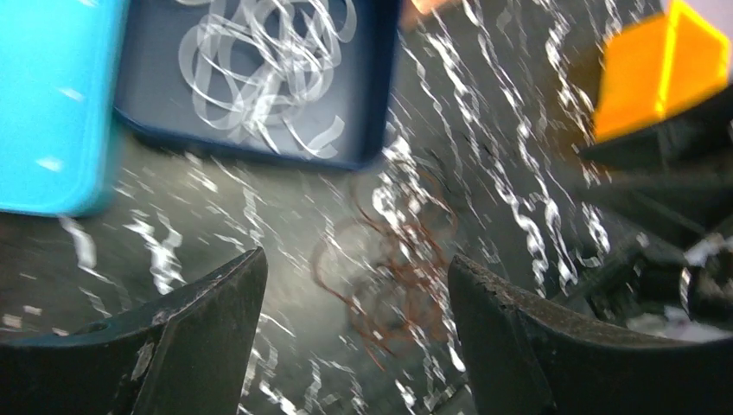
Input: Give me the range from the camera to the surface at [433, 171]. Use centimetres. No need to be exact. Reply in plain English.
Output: About 37 cm.
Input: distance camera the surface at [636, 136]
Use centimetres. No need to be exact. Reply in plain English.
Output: Roughly 27 cm from the viewpoint.
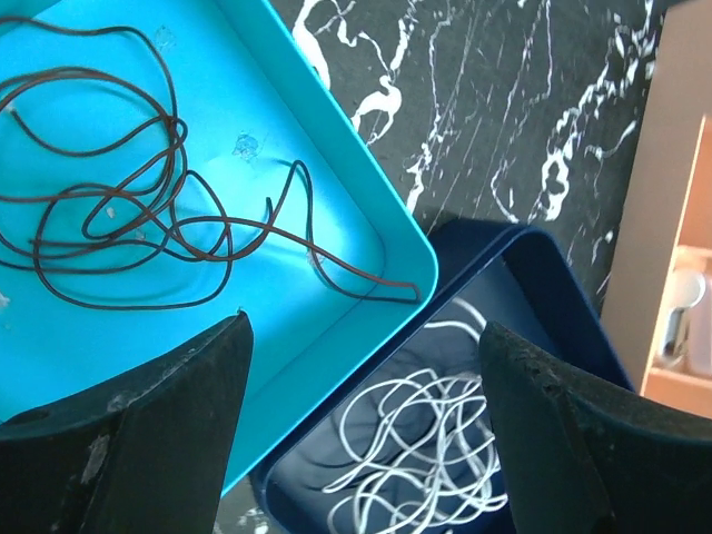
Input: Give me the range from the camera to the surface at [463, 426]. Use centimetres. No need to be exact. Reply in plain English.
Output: About 29 cm.
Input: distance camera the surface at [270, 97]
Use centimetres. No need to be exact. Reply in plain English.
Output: Roughly 23 cm from the viewpoint.
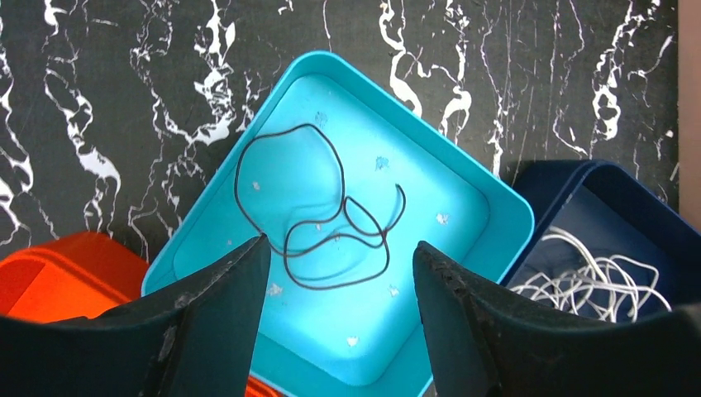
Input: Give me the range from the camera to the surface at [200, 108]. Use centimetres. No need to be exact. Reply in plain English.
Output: About 25 cm.
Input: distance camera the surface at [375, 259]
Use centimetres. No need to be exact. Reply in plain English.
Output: Roughly 27 cm from the viewpoint.
